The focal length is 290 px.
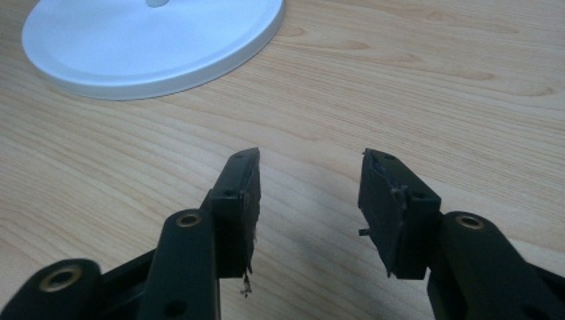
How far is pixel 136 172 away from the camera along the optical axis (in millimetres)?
161

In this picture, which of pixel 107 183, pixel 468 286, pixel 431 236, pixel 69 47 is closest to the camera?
pixel 468 286

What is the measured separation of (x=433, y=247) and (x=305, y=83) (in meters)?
0.14

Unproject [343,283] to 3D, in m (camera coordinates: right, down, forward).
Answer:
(0.026, 0.053, 0.125)

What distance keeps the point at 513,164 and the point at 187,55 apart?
0.682 ft

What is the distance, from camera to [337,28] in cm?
22.5

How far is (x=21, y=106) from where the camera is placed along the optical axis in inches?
7.64

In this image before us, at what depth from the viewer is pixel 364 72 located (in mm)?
196

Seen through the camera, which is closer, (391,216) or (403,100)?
(391,216)

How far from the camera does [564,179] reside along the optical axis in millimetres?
147

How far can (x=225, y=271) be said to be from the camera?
0.261ft

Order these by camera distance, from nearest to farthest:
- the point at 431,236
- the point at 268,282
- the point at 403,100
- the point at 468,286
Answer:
the point at 468,286, the point at 431,236, the point at 268,282, the point at 403,100

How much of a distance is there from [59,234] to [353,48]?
212 mm

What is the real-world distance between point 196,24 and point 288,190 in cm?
15.3

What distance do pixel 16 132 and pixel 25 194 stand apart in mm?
52

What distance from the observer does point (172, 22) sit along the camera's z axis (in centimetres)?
22.4

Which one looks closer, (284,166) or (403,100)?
(284,166)

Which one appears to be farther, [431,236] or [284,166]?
[284,166]

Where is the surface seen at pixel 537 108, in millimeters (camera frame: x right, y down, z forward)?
(154, -31, 173)

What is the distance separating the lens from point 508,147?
6.26 inches

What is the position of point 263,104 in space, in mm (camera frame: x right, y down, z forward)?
(-12, -35, 184)

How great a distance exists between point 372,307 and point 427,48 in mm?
179

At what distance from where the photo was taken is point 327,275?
0.13 meters
